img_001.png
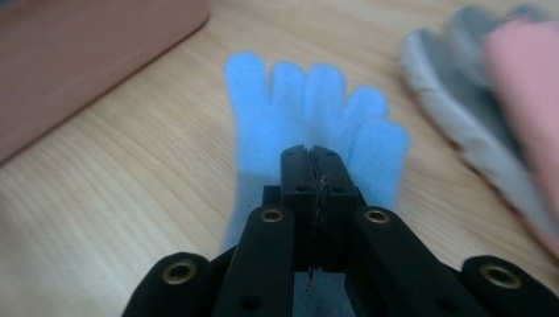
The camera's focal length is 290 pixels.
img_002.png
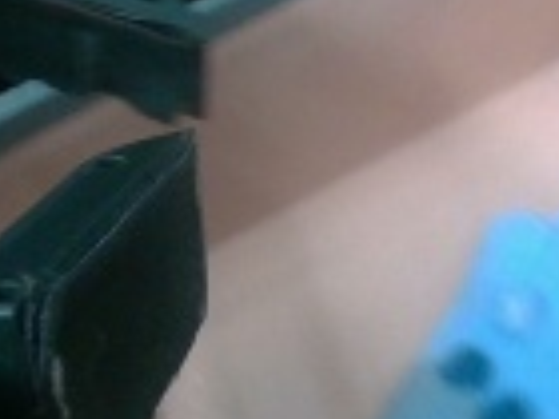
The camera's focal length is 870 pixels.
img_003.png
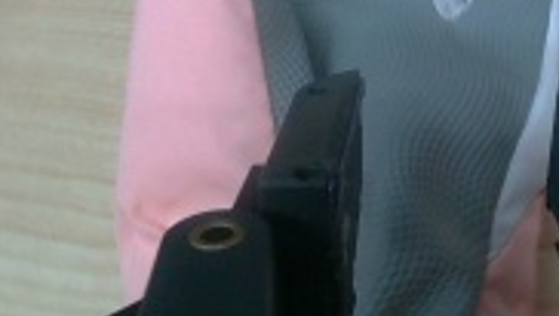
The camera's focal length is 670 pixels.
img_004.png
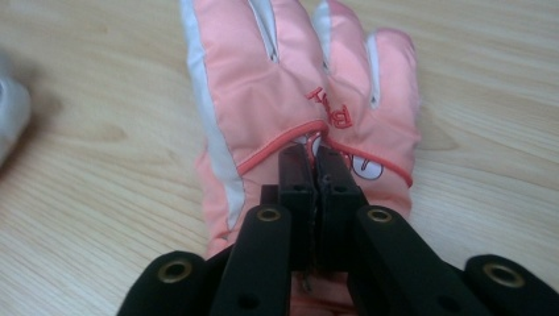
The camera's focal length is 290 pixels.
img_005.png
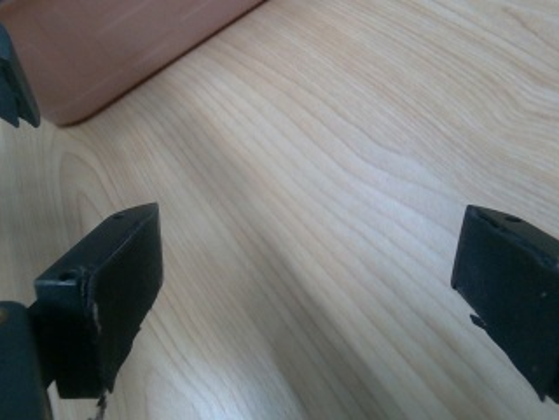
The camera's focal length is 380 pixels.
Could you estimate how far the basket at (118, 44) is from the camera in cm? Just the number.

21.3

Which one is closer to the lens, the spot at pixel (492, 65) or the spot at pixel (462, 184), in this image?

spot at pixel (462, 184)

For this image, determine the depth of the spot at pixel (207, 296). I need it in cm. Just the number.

14.8

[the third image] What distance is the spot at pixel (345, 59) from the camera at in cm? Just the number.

14.7

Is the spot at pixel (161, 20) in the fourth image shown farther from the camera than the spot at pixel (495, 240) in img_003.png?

Yes

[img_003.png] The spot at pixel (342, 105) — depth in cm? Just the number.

9.3

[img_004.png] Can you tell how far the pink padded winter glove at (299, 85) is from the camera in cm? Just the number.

12.1

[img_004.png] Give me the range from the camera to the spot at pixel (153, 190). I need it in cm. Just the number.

14.3

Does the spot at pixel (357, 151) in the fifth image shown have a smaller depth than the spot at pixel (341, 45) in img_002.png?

Yes

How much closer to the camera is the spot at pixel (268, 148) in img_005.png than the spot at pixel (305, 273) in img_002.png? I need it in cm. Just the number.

11.6

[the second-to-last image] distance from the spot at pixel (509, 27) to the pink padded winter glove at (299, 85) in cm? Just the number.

14.5

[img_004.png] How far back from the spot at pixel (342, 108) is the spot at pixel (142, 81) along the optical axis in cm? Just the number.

4.9

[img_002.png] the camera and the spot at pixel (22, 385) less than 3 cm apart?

No

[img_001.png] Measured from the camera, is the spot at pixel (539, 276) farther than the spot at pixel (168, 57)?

No

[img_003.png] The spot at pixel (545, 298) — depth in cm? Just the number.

14.1

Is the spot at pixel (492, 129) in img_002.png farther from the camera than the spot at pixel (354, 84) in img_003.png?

Yes

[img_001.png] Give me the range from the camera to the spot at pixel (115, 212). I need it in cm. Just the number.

15.7

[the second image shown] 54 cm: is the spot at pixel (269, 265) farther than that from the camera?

No

